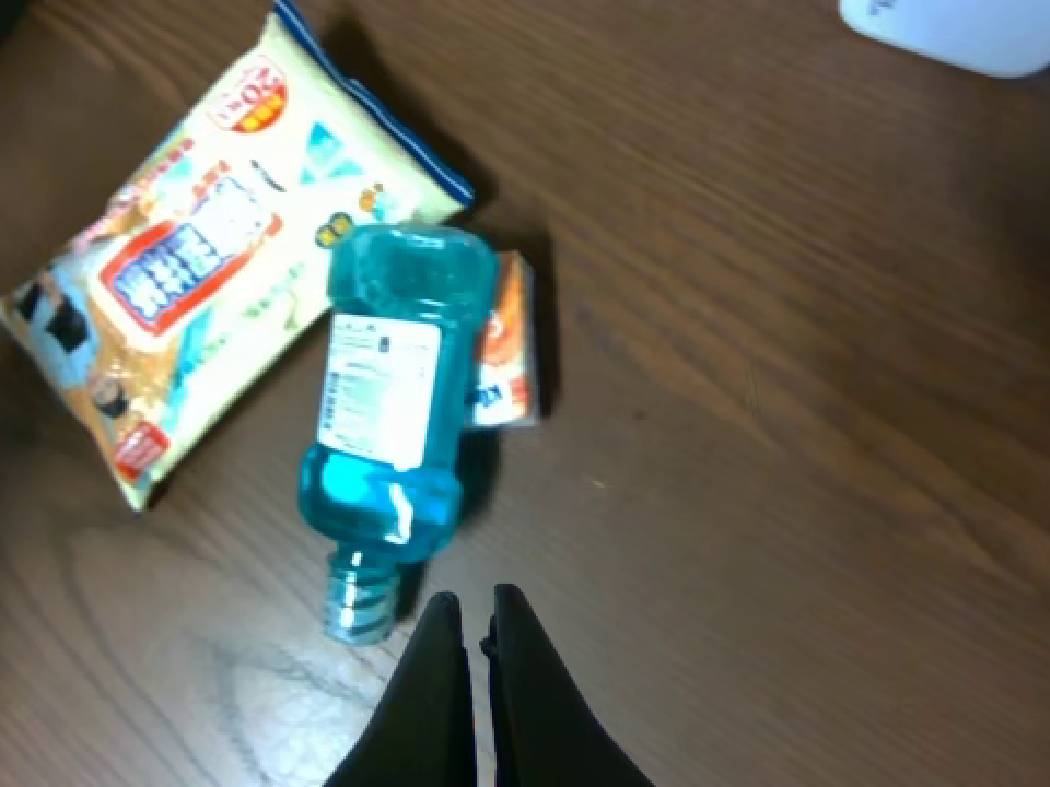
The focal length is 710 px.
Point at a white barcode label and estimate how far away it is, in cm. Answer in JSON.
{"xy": [383, 350], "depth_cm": 28.3}
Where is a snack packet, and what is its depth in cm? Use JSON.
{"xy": [180, 294], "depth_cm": 32.4}
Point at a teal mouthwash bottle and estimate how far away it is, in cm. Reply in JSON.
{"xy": [412, 280], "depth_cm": 28.3}
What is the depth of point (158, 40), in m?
0.399
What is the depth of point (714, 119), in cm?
32.8
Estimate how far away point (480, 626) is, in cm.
31.1
